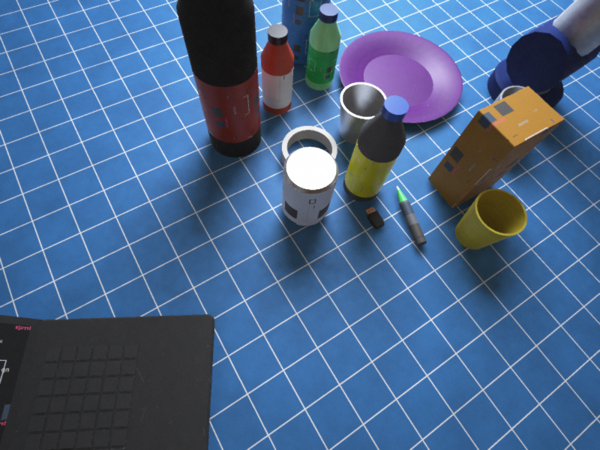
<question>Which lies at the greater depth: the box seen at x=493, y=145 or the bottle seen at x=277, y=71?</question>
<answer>the bottle</answer>
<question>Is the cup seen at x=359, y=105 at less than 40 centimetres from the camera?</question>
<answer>no</answer>
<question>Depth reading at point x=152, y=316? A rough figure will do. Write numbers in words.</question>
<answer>forty-seven centimetres</answer>
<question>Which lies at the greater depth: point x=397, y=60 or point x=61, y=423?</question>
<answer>point x=397, y=60</answer>
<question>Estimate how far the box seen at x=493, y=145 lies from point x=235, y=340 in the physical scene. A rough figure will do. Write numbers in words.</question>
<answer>forty-three centimetres</answer>
